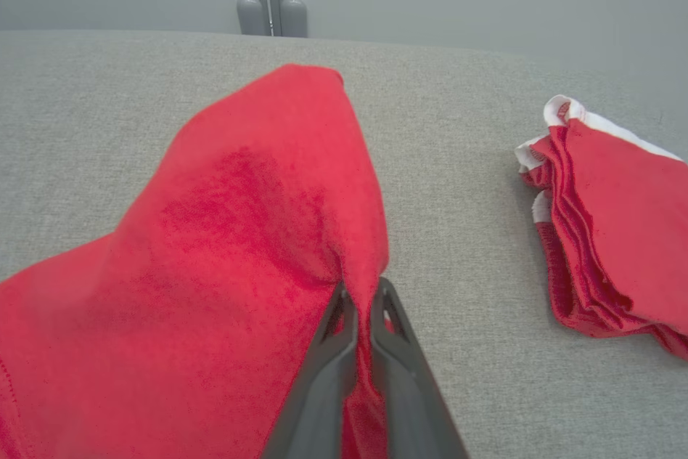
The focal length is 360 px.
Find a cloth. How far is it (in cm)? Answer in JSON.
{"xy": [649, 274], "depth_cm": 19.0}
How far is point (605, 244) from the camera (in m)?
0.19
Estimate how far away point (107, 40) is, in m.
0.30
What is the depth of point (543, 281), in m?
0.23
